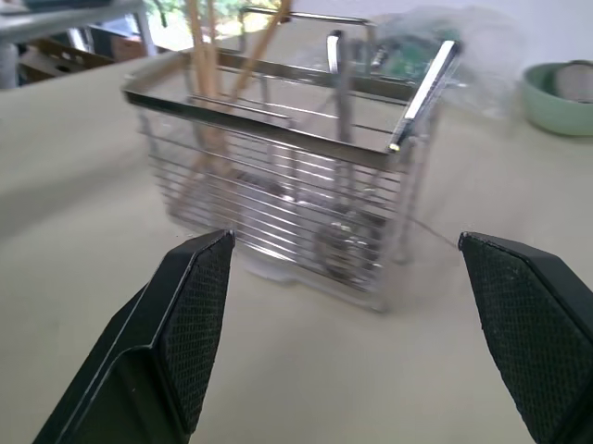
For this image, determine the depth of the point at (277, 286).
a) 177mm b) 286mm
b

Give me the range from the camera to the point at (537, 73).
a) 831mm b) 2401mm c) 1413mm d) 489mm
d

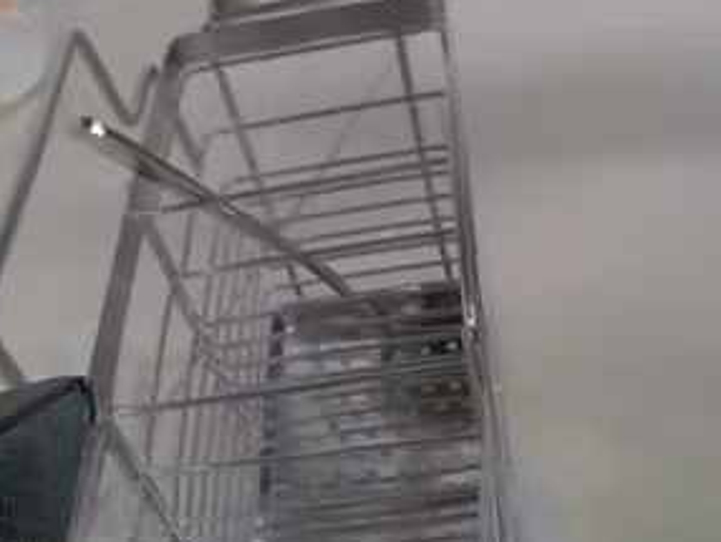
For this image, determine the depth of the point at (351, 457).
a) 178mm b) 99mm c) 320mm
c

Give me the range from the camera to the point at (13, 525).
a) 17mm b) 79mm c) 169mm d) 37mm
b

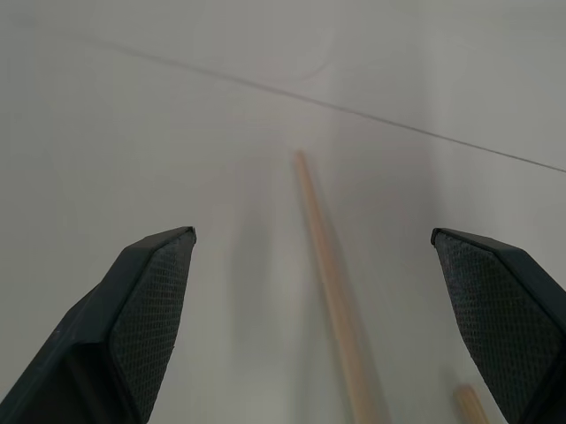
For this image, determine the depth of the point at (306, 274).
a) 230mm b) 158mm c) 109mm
b

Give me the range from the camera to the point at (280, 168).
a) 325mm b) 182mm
b

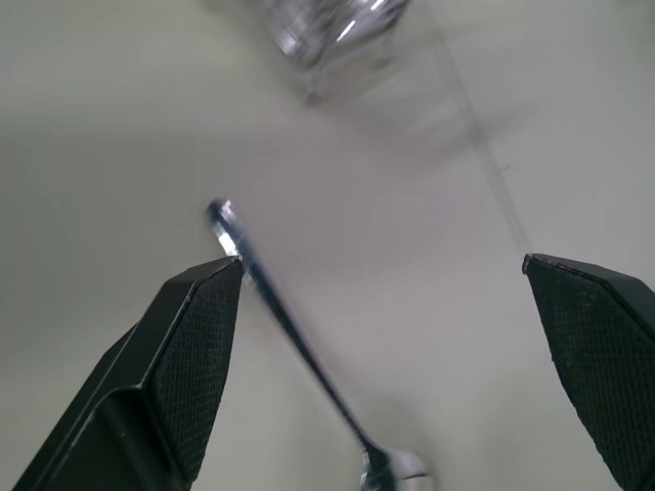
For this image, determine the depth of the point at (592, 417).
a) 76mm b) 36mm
a

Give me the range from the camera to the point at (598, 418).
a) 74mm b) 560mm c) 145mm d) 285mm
a

